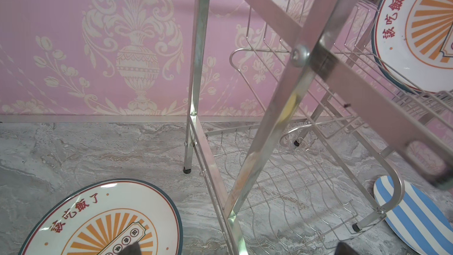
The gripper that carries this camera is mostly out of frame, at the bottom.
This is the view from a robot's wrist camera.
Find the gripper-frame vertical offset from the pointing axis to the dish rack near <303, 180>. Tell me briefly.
Move the gripper 21.1 centimetres down.

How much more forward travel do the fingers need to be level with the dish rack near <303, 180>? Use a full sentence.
The along-axis distance from the fingertips to the dish rack near <303, 180> works out to 32.5 centimetres.

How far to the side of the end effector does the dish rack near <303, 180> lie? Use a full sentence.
In the left-right direction, the dish rack near <303, 180> is displaced from the claw by 16.0 centimetres to the right.

